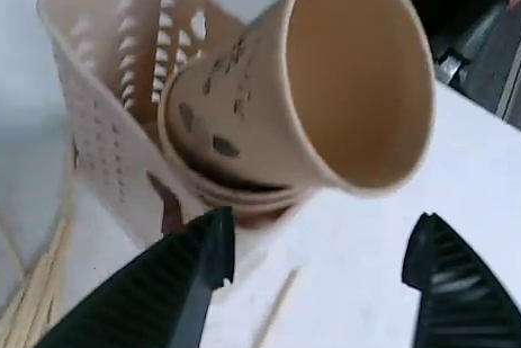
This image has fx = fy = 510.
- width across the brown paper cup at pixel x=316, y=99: 3.6 inches.
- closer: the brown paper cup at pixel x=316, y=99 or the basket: The brown paper cup.
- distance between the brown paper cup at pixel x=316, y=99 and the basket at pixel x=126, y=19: 5.1 inches.
